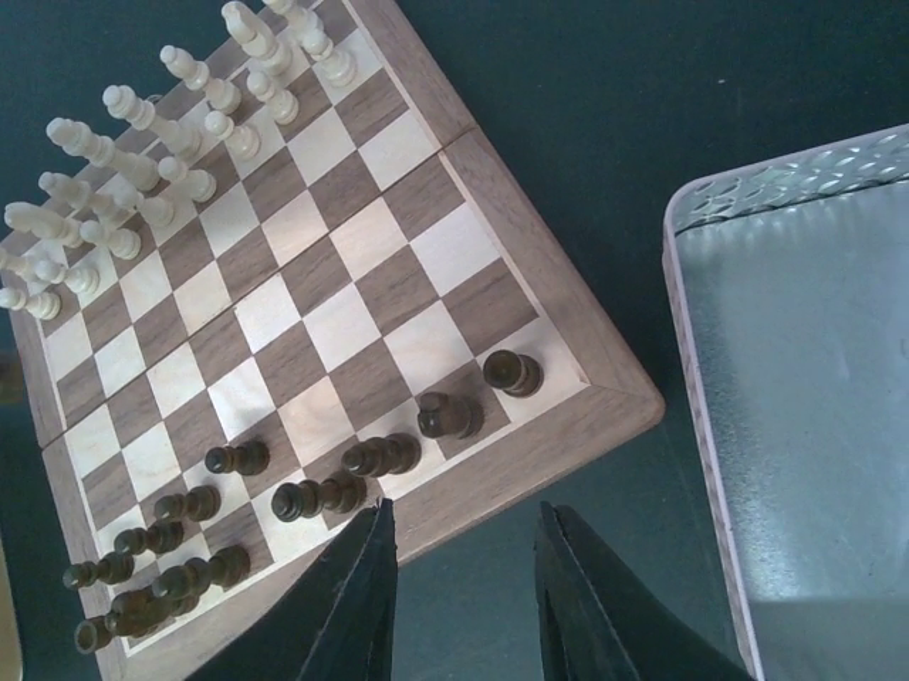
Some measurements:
Prompt: Does the hand's line of travel pass the board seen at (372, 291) at a distance of 2cm or less? True or false?
Response: false

Prompt: How much farther forward along the approach axis is the board than the fingertips? (in cm)
Response: 15.8

